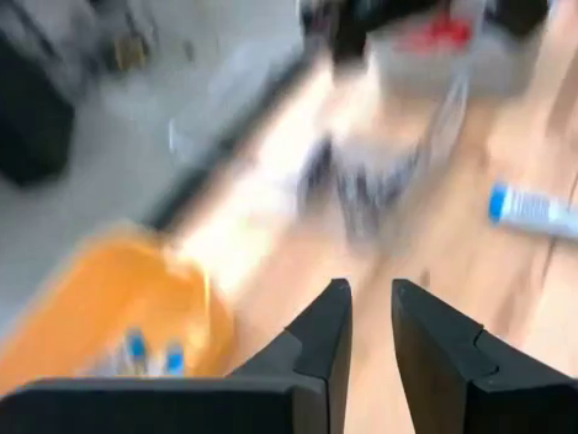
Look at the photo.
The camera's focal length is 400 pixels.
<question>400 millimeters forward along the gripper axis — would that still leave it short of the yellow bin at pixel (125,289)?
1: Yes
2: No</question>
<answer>2</answer>
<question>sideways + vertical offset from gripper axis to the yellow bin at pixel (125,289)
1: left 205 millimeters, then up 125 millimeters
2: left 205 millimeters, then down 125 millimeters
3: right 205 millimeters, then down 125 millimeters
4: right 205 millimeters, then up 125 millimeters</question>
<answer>2</answer>
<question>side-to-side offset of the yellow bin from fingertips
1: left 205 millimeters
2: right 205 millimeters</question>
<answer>1</answer>
